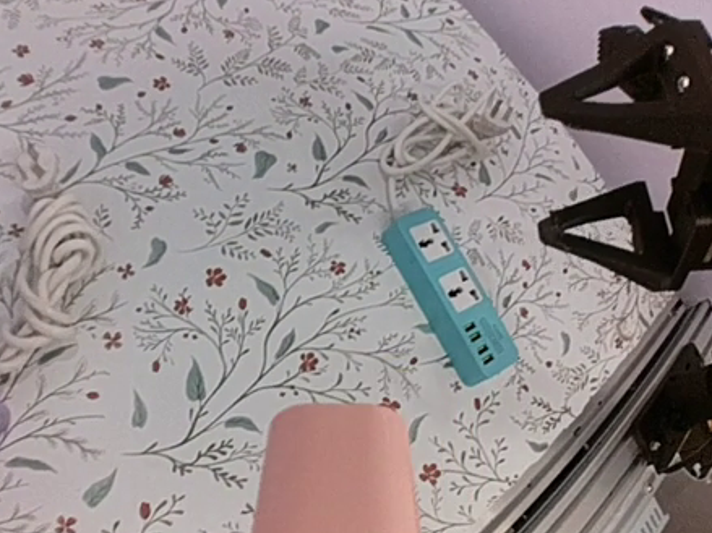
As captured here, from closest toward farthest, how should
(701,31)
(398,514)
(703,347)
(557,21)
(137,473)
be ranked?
(398,514) → (701,31) → (137,473) → (703,347) → (557,21)

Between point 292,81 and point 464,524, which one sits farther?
point 292,81

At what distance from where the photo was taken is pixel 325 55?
57.6 centimetres

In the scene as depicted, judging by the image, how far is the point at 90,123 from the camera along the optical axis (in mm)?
423

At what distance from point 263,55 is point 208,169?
164 mm

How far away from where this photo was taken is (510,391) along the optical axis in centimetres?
48.3

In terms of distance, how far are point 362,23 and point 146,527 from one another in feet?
1.92

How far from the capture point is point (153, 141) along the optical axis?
44.2cm

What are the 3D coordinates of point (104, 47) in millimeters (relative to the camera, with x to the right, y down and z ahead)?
(-238, -212, 464)

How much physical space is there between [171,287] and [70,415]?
121 millimetres

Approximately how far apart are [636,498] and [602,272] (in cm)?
26.3

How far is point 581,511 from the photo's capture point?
45.7 cm

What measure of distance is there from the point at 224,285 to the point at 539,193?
0.39m

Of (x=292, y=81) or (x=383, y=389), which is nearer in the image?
(x=383, y=389)

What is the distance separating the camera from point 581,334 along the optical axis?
554 mm

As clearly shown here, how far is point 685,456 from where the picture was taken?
21.31 inches

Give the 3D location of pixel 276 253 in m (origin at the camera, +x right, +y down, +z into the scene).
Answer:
(-0.064, -0.011, 0.444)

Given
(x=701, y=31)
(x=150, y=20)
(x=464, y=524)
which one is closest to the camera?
(x=701, y=31)

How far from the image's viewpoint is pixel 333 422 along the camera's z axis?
9.8 cm

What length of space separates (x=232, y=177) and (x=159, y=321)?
0.14 metres

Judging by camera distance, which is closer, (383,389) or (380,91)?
(383,389)

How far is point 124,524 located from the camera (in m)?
0.31

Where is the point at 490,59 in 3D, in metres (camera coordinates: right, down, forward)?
(0.188, -0.288, 0.718)
